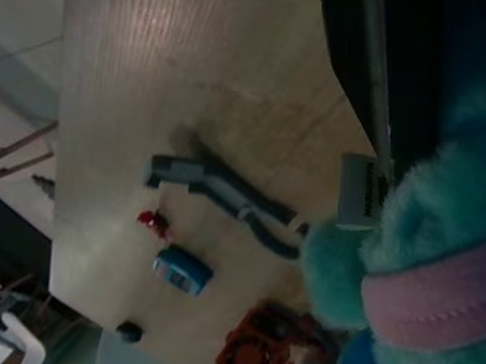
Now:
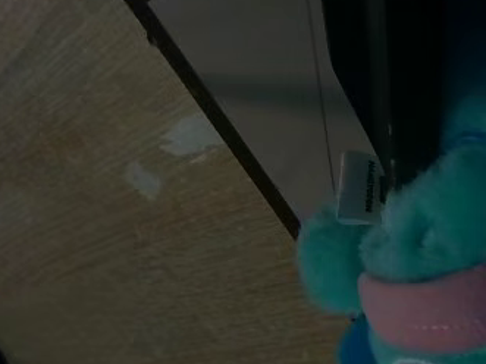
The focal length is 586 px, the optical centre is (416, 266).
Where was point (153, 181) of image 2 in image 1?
out of view
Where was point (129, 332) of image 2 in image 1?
hidden
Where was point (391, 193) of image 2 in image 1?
on the gripper
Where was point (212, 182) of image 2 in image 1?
out of view
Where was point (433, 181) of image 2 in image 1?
moved
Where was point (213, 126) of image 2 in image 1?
out of view
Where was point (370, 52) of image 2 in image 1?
on the gripper
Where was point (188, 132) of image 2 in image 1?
out of view
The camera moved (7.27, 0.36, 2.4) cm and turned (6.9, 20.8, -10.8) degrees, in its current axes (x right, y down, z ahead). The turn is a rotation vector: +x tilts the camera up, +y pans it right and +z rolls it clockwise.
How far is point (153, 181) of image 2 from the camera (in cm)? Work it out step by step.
In image 1: out of view, so can't triangulate
Depth ≈ 26.4 cm
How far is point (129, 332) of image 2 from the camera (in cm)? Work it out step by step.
In image 1: hidden, so can't triangulate
Depth ≈ 36.7 cm
